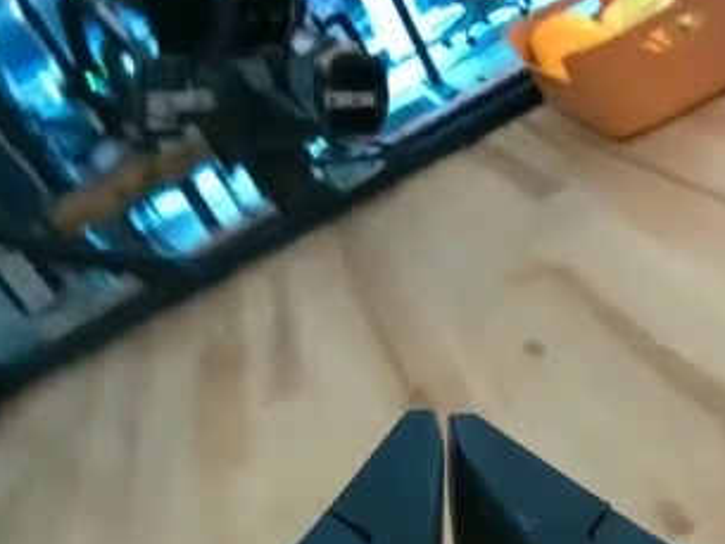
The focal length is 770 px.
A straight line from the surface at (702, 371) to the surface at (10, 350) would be 68.0 cm long.
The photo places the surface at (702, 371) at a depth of 32.8 cm.
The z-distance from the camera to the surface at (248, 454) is 45.7 cm.
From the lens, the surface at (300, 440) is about 44.2 cm away.
